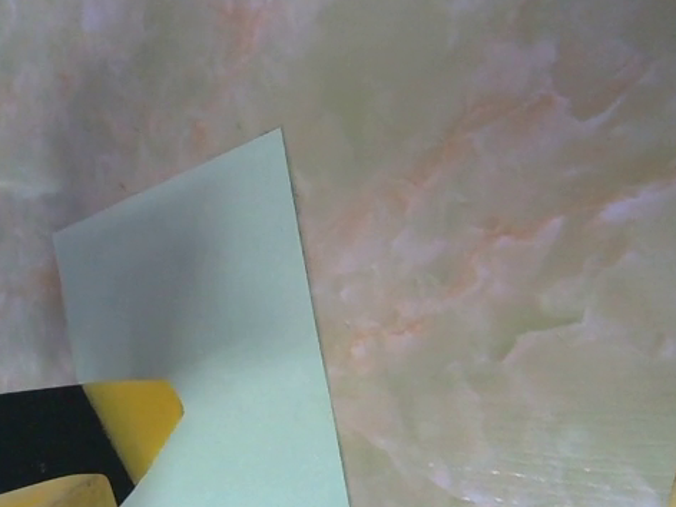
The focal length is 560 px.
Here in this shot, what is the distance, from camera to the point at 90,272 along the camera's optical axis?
1.039 ft

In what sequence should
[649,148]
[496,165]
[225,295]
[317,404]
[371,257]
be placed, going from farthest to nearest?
1. [225,295]
2. [317,404]
3. [371,257]
4. [496,165]
5. [649,148]

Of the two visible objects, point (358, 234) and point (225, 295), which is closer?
point (358, 234)

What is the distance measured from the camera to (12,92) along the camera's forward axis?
36.5cm

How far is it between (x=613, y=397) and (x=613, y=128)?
70 millimetres

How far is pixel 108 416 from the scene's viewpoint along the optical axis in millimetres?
178

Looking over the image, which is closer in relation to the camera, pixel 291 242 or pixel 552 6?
pixel 552 6

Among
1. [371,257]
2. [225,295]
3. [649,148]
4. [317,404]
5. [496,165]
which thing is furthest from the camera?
[225,295]

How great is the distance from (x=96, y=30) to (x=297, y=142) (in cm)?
15.4

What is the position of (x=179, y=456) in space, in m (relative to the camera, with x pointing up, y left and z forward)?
(-0.099, 0.077, 0.273)

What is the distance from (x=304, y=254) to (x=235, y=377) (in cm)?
6.9

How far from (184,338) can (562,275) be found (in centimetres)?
17.9

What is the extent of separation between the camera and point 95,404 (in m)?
0.177

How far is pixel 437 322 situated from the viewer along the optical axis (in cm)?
17.4

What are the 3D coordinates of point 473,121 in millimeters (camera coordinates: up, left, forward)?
(39, -40, 162)

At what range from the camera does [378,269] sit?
0.618 feet

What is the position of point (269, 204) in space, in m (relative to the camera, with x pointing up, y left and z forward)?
(0.019, 0.026, 0.221)

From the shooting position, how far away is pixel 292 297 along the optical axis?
0.216m

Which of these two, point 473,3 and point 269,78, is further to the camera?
point 269,78

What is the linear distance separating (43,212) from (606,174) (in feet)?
1.061

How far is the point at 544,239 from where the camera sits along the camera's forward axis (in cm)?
15.0

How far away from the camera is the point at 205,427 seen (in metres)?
0.258

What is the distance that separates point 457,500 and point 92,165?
9.79 inches
